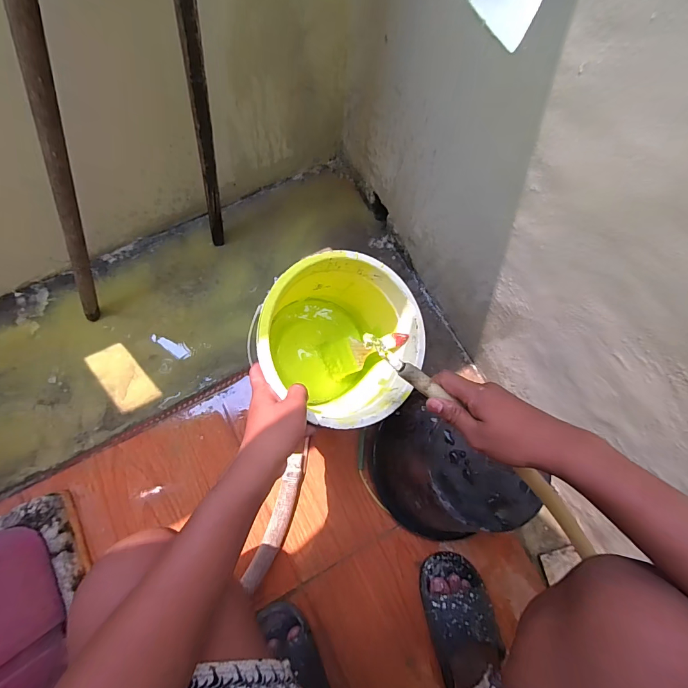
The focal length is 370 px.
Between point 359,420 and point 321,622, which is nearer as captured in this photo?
point 359,420

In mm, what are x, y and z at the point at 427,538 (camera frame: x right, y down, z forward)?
(159, 371, 698)

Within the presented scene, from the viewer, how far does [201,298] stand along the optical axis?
2.714ft

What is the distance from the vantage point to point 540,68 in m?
0.367

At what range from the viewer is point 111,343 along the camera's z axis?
2.634 ft

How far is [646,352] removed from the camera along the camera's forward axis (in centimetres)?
40.4

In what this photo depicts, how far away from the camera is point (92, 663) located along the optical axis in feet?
0.864

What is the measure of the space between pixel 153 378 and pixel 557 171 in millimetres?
802

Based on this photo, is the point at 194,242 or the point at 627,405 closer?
the point at 627,405

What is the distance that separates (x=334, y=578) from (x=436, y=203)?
0.716 metres

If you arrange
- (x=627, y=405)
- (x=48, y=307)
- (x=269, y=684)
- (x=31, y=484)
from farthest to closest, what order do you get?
(x=48, y=307)
(x=31, y=484)
(x=627, y=405)
(x=269, y=684)

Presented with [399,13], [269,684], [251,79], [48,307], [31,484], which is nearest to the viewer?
[269,684]

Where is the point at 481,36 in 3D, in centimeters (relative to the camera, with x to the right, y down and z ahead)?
(15.4, -34.5, 41.0)

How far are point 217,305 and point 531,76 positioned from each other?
0.681 meters

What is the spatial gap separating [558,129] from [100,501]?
0.930 m

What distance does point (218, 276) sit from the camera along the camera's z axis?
0.839 metres

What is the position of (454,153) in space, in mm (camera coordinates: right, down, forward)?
(166, -286, 550)

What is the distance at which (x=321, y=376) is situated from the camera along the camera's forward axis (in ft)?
2.109

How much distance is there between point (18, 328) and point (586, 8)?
1068 millimetres

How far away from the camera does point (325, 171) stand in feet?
3.079

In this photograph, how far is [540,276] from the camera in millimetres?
496

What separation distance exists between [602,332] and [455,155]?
0.323 meters
